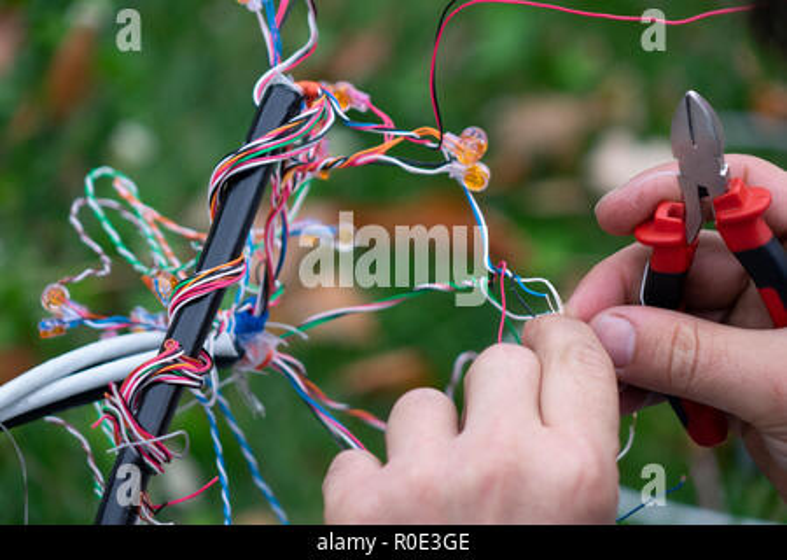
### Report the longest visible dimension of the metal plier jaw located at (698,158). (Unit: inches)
Roughly 1.5 inches.

